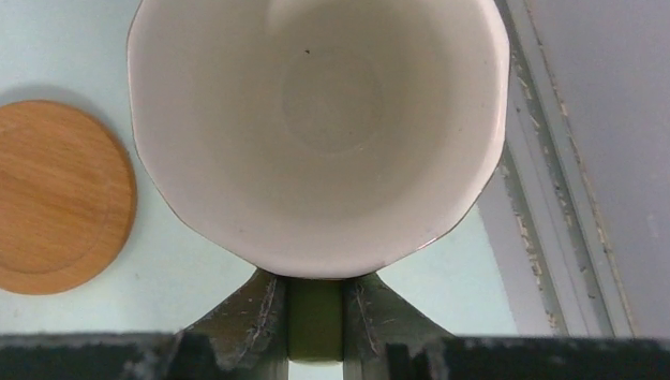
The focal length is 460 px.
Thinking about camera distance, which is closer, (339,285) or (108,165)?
(339,285)

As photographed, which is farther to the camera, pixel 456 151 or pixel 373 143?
pixel 373 143

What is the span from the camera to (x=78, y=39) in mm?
218

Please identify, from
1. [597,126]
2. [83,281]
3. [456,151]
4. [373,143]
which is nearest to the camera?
[456,151]

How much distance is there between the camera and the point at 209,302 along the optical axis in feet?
0.715

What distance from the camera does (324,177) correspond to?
0.129 meters

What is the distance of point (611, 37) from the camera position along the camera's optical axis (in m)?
0.211

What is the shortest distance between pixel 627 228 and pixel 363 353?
0.228 m

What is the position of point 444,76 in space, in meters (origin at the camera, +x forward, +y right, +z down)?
(0.109, 0.025, -0.026)

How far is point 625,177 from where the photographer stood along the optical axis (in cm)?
23.2

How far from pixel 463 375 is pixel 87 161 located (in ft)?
0.733

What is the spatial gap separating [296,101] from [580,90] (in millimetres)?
178

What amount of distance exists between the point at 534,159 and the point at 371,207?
16.8cm

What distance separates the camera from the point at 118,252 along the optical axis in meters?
0.214

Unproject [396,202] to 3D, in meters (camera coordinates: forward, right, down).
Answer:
(0.111, 0.014, 0.003)

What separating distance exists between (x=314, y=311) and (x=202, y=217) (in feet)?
0.115

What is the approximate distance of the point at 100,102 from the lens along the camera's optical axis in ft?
0.714

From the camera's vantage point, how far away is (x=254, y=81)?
128 mm

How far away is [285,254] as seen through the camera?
10.7 cm

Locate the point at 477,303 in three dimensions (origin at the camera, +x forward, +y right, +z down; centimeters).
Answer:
(22.5, 6.9, 5.5)

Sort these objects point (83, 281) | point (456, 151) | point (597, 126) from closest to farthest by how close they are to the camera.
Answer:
point (456, 151), point (83, 281), point (597, 126)

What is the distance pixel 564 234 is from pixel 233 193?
0.669 ft

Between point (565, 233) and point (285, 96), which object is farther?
point (565, 233)
